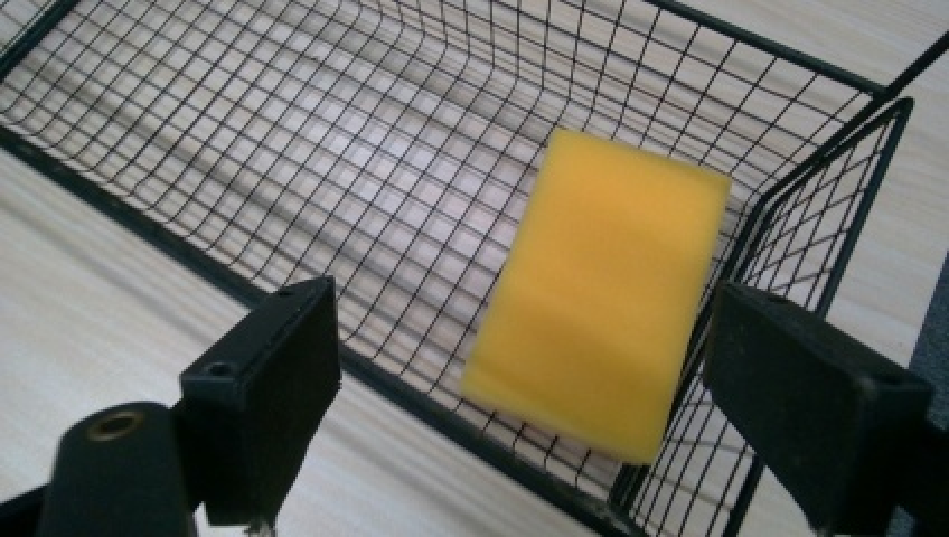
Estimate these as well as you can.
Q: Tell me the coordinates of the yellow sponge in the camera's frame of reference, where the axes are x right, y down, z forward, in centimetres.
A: (3.2, 3.0, 15.7)
